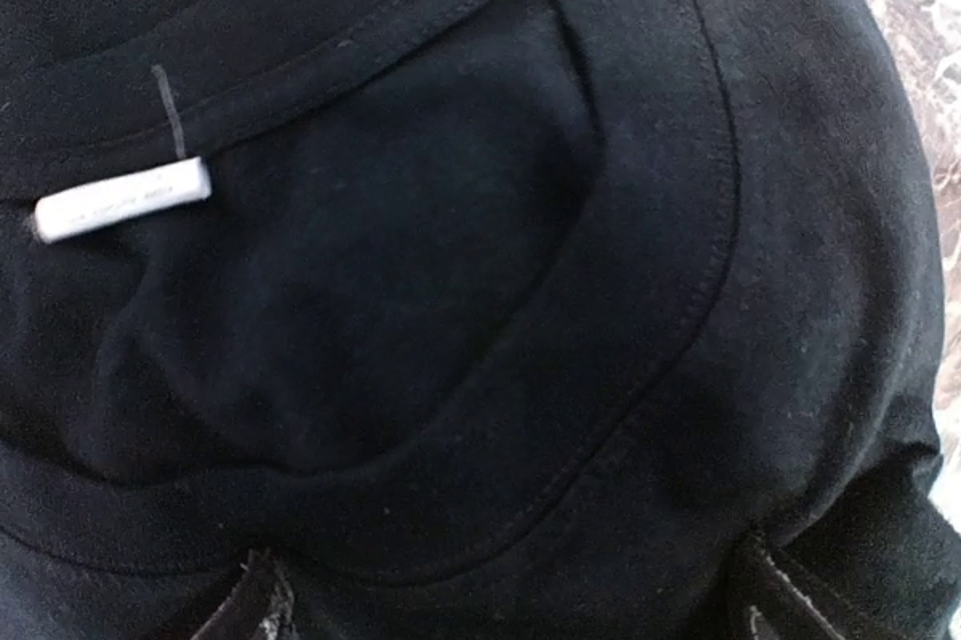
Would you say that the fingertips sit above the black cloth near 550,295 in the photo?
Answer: No.
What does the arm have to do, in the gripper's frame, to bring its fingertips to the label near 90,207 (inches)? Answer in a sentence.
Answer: You'd move 3.0 inches left, 2.7 inches up and 0.6 inches forward.
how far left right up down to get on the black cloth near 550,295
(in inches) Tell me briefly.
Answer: Approximately 0.2 inches right and 2.0 inches up.
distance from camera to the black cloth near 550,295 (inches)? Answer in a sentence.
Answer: It's roughly 3.5 inches from the lens.
